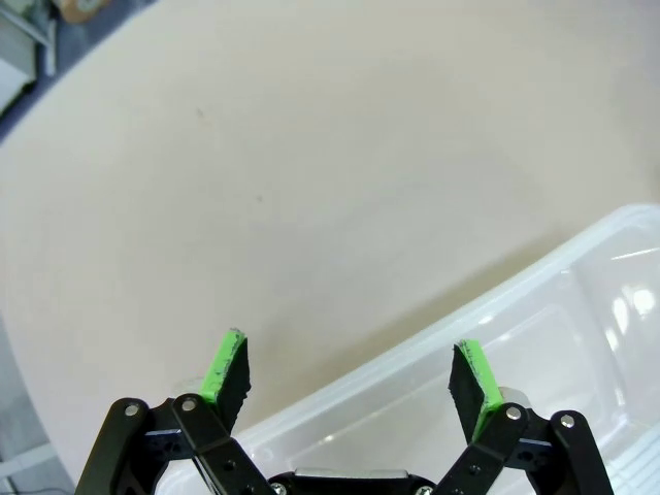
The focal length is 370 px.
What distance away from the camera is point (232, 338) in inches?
5.13

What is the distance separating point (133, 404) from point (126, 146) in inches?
10.79

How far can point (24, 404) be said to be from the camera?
0.287 m

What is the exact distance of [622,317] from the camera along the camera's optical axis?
22.9cm

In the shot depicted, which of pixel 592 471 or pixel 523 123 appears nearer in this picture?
pixel 592 471

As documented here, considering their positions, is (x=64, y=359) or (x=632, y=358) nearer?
(x=632, y=358)

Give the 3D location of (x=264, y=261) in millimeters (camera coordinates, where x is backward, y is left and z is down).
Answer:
(-267, 47, 6)

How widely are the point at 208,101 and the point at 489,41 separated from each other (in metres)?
0.241

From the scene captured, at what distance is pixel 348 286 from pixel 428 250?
0.201 ft

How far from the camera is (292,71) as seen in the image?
0.906 ft

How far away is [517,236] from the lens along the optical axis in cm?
24.6

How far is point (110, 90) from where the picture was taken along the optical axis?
0.987 ft

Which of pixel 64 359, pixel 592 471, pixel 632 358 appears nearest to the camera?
pixel 592 471

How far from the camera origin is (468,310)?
0.808ft

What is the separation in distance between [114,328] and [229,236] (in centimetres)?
13.3

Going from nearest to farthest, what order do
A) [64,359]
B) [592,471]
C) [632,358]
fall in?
[592,471]
[632,358]
[64,359]

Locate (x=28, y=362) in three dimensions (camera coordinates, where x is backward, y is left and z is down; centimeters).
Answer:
(-29.1, 32.0, 11.6)

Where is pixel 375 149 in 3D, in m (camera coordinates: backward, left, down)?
(-0.263, -0.033, -0.075)

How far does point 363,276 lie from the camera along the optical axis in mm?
257

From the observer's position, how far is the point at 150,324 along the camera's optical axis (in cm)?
27.5

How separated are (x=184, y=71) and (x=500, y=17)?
286 millimetres

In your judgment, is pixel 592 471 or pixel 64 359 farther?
pixel 64 359

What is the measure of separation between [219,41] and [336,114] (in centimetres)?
13.6
